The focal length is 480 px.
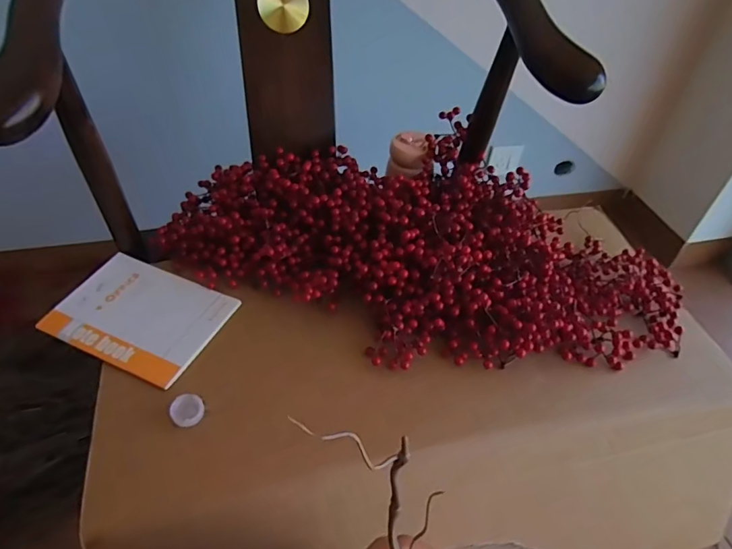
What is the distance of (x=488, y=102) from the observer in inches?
23.53

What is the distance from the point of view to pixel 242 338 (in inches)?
22.61

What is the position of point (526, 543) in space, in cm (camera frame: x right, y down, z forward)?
(18.5, 31.1, 55.7)

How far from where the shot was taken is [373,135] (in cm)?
110.3

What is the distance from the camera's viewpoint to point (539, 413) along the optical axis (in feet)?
1.81

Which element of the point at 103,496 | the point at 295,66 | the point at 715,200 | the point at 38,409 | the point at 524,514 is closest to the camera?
the point at 103,496

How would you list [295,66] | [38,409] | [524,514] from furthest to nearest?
[38,409] > [295,66] > [524,514]

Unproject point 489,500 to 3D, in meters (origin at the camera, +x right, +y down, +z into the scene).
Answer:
(0.140, 0.257, 0.549)

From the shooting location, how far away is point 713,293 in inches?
48.27

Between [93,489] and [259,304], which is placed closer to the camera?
[93,489]

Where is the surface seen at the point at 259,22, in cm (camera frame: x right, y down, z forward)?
(-13.6, -31.9, 61.0)

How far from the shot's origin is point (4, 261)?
3.954ft

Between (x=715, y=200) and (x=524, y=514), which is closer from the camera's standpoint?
(x=524, y=514)

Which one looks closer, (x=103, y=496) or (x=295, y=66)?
(x=103, y=496)

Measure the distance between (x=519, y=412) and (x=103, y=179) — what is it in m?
0.56

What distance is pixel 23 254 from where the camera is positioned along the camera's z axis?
123.5cm

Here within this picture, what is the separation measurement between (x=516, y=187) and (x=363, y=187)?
0.20m

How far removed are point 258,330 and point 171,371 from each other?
0.347 feet

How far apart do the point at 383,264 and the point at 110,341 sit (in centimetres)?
33.3

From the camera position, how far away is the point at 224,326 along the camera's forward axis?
58.6cm

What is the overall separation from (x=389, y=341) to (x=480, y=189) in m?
0.24

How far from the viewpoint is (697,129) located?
3.822 feet

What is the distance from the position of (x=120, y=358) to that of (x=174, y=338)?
0.194 feet
